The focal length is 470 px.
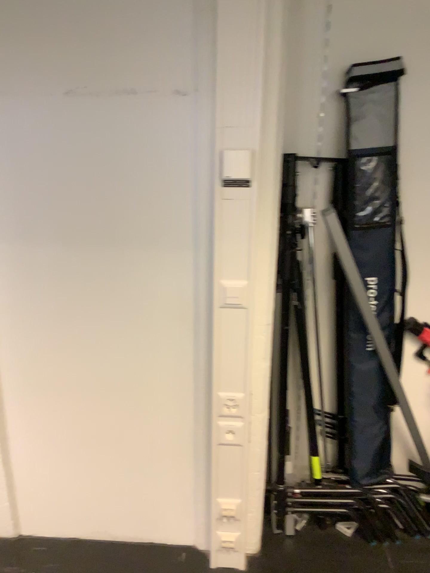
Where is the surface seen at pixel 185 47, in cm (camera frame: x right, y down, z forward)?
(-8, -65, 132)

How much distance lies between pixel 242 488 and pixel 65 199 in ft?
3.84

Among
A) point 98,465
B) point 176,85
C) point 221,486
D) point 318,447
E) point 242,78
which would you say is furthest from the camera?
point 318,447

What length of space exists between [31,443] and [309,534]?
3.81ft

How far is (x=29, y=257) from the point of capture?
5.09ft

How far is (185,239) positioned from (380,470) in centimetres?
125

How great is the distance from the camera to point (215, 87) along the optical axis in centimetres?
128

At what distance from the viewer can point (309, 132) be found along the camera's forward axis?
1680 millimetres

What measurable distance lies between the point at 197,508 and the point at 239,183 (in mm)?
1253

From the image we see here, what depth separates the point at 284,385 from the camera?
1846mm

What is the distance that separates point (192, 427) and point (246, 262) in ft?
2.23

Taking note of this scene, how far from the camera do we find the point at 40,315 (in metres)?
1.61

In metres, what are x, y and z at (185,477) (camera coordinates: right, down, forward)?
(-0.11, 0.74, 1.78)

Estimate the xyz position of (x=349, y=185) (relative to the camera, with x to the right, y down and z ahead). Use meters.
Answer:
(0.46, -0.32, 1.60)

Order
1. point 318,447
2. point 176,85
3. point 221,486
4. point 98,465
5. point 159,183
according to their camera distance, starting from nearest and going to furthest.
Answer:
point 176,85
point 159,183
point 221,486
point 98,465
point 318,447

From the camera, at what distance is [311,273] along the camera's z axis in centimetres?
185

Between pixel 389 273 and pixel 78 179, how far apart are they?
1.10 meters

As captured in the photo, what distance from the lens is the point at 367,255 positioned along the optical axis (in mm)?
1635

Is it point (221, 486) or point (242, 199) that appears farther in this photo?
point (221, 486)

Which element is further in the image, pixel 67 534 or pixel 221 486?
pixel 67 534

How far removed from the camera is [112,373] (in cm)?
167

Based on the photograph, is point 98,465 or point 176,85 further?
point 98,465

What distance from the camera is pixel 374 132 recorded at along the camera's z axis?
1.52m
